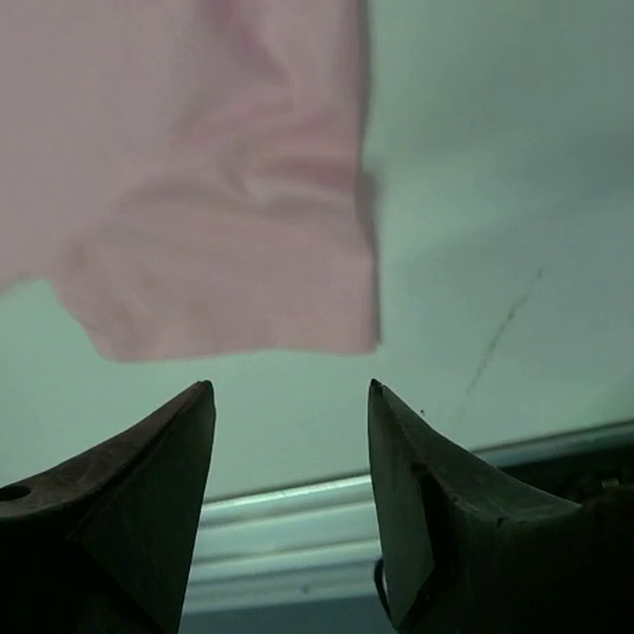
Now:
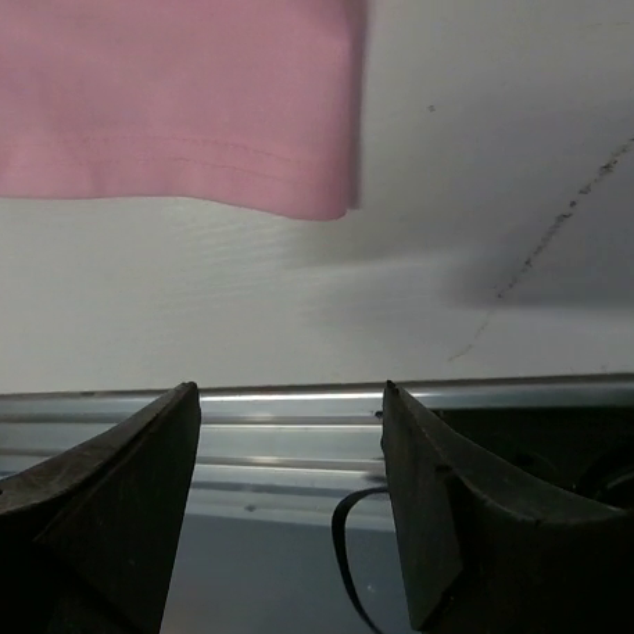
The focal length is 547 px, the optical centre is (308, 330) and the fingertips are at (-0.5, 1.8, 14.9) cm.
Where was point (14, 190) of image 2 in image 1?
[158, 355]
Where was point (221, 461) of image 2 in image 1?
[281, 550]
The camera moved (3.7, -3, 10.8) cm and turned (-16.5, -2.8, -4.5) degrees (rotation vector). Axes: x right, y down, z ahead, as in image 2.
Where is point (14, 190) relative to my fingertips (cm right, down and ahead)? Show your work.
In image 1: (158, 355)
Lens distortion: small
With the camera's turn undone = (158, 355) rotated by (16.5, 2.8, 4.5) degrees = (187, 184)
Disparity in x = 187 − 14 = 173 px
Pixels from centre = 187 − 308 = -121 px
Depth = (focal length × move right − pixels from centre × move ahead) / disparity = (547 × 3.7 − (-121) × 10.8) / 173 = (2023.9 − (-1306.8)) / 173 = 3330.7 / 173 = 19.3 cm
Right of the camera = (x − centre x) × depth / focal length = (14 − 308) × 19.3 / 547 = -10.4 cm
Down from the camera = (y − centre y) × depth / focal length = (190 − 330) × 19.3 / 547 = -4.9 cm
From the fingertips = (right, down, depth) − fingertips = (-10.4, -4.9, 19.3) − (-0.5, 1.8, 14.9) = (-9.9, -6.7, 4.4) cm
Between the fingers? no
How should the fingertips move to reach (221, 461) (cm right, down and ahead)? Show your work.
In image 1: (281, 550)
Lens distortion: small
With the camera's turn undone = (281, 550) rotated by (16.5, 2.8, 4.5) degrees = (299, 380)
Disparity in y = 380 − 461 = -81 px
Pixels from centre = 380 − 330 = 50 px
Depth = (focal length × move down − pixels from centre × move ahead) / disparity = (547 × (-3) − 50 × 10.8) / (-81) = (-1641 − 540) / (-81) = -2181 / (-81) = 26.9 cm
Right of the camera = (x − centre x) × depth / focal length = (221 − 308) × 26.9 / 547 = -4.3 cm
Down from the camera = (y − centre y) × depth / focal length = (461 − 330) × 26.9 / 547 = 6.4 cm
From the fingertips = (right, down, depth) − fingertips = (-4.3, 6.4, 26.9) − (-0.5, 1.8, 14.9) = (-3.8, 4.6, 12.0) cm
Between the fingers? no
